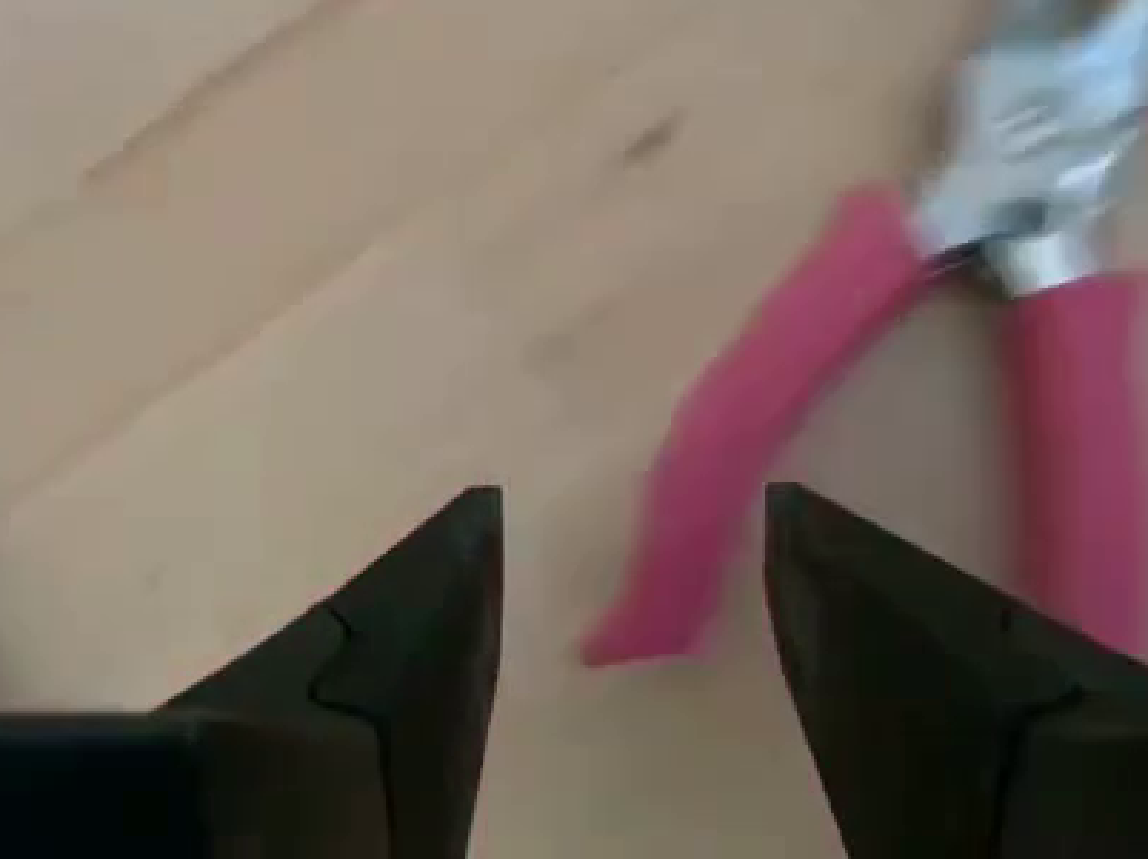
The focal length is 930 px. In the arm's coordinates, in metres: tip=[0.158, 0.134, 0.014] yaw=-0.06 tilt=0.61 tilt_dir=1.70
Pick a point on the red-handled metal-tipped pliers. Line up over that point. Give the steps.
Red-handled metal-tipped pliers: pixel (1083, 403)
Spot straight below the gripper: (634, 525)
Gap right in the picture ≈ 0.059 m
Gap up in the picture ≈ 0.015 m
Picture right, in the arm's axes = (cos(yaw), sin(yaw)) = (cos(-0.06), sin(-0.06)) = (0.998, -0.060)
Picture up, in the arm's axes = (-sin(yaw), cos(yaw)) = (0.060, 0.998)
Move = gap right · picture right + gap up · picture up = 0.059 · (0.998, -0.060) + 0.015 · (0.060, 0.998) = (0.060, 0.011) m
Goal = tip + move = (0.158, 0.134) + (0.060, 0.011) = (0.218, 0.145) m
Length of the move = √(0.060² + 0.011²) = 0.061 m
Lined up before the move (within 0.02 m)? 0.061 ≥ 0.02, so no
